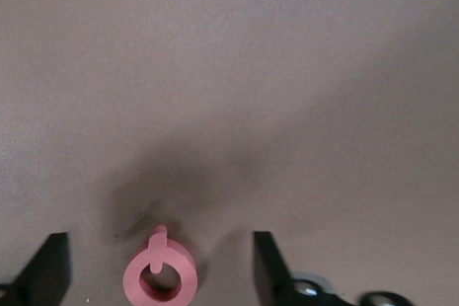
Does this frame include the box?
no
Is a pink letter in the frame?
yes
